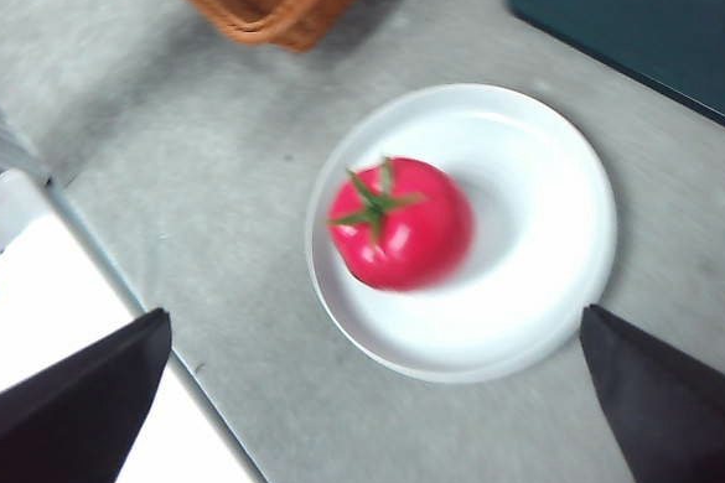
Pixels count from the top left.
tool tip to the plate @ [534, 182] along axis	21.5 cm
TCP approach distance the tomato	16.3 cm
the tomato offset left or right of the jaws	1.2 cm right
